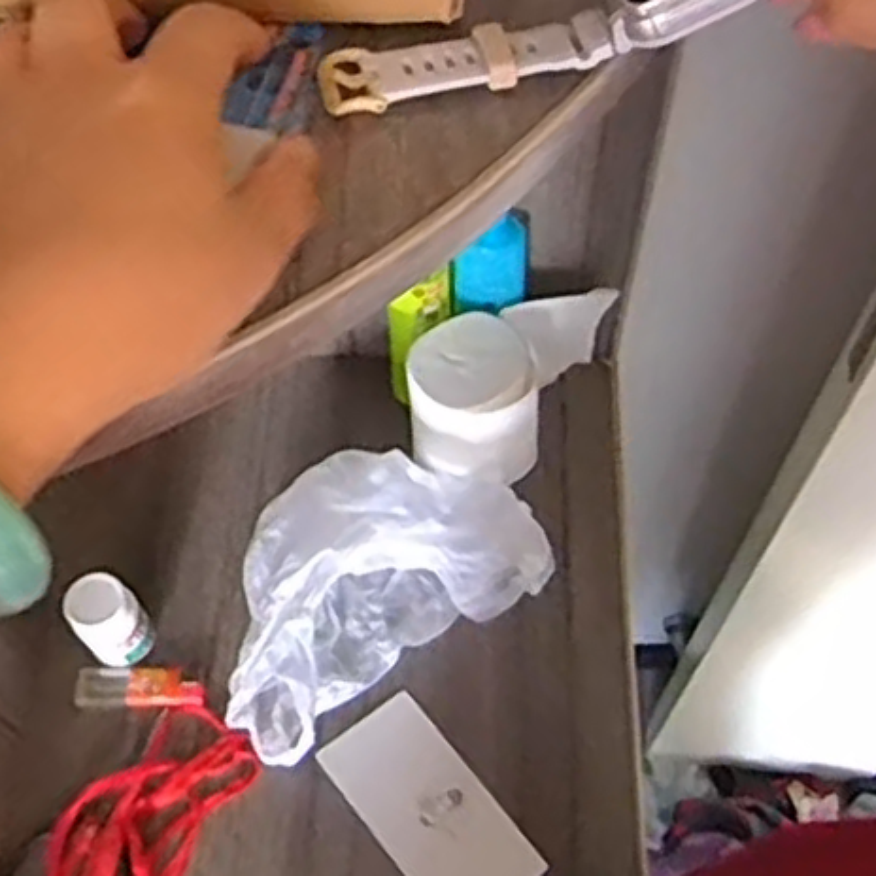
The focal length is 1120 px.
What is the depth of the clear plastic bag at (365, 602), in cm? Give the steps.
Endpoints: (226, 721), (529, 507)
Actual size ≈ 22.7 cm
Apparent size = √((529 − 226)² + (721 − 507)²) = 371 px
Depth = focal length × actual size ÷ apparent size = 1120 × 22.7 ÷ 371 = 68.5 cm
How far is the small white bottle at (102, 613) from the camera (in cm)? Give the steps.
Endpoints: (77, 578), (140, 661)
Actual size ≈ 6.4 cm
Apparent size = √((140 − 77)² + (661 − 578)²) = 104 px
Depth = focal length × actual size ÷ apparent size = 1120 × 6.4 ÷ 104 = 68.9 cm
